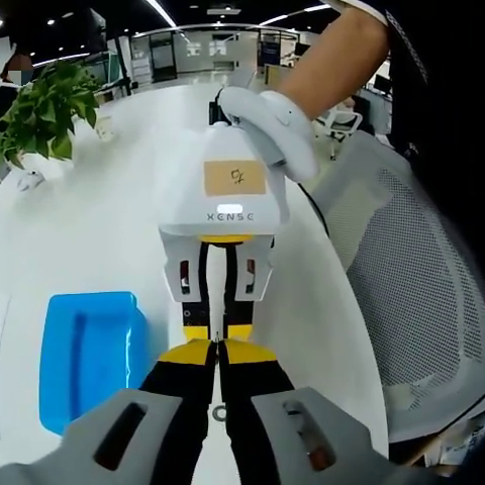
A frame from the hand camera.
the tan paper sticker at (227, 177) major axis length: 2.5 centimeters
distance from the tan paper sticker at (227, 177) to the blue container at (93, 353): 25.3 centimeters
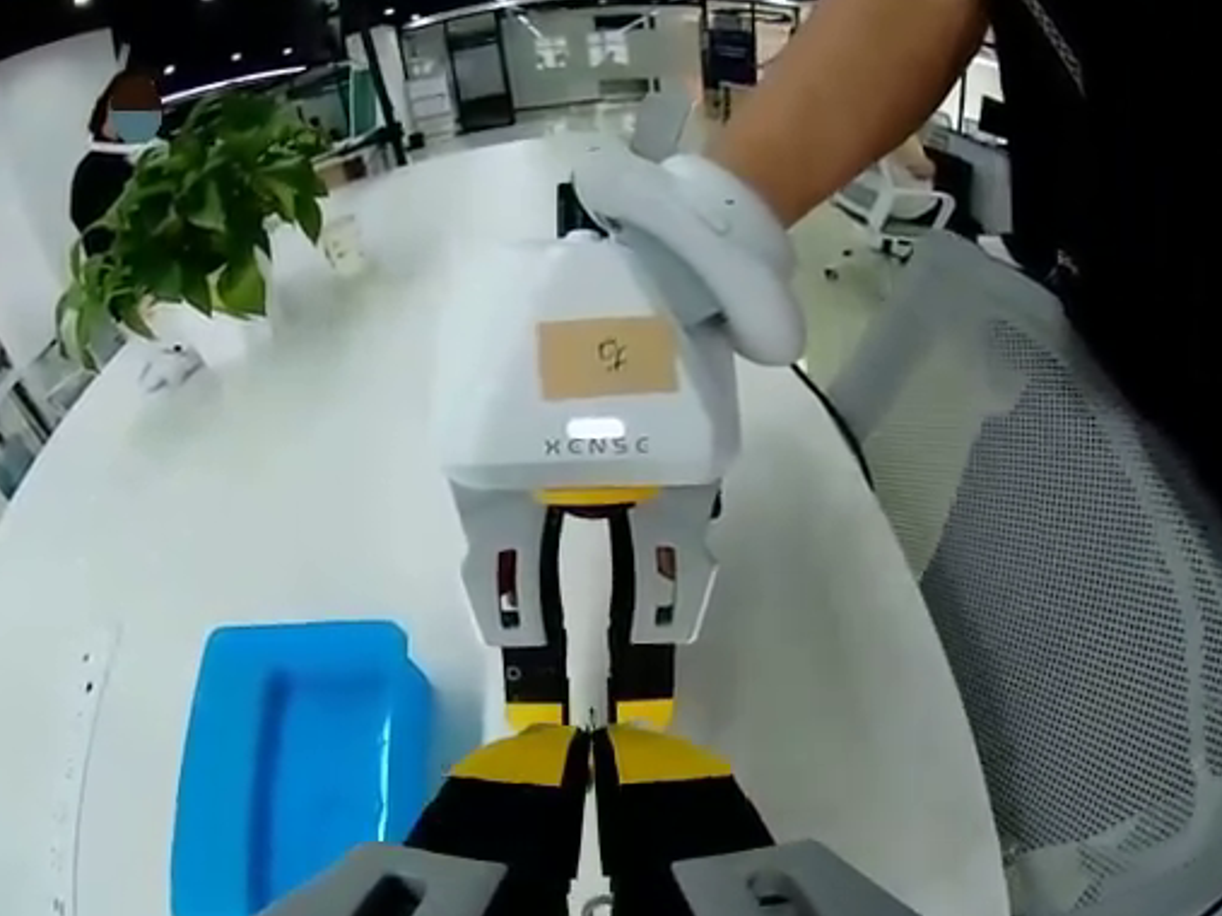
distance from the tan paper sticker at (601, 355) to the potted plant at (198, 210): 49.9 centimeters
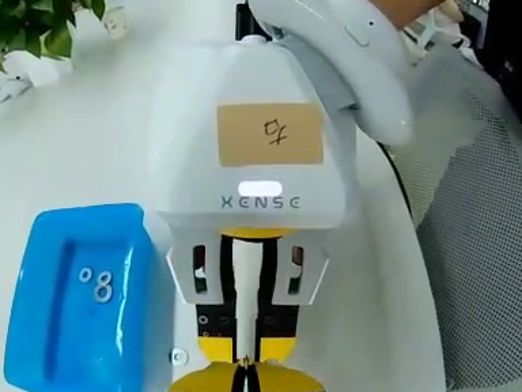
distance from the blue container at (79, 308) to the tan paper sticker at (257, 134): 25.2 centimeters
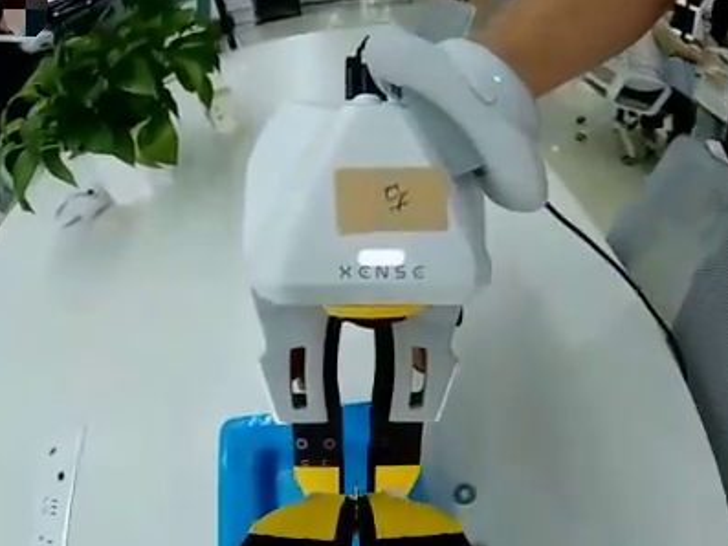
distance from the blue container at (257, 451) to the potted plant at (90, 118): 45.1 centimeters
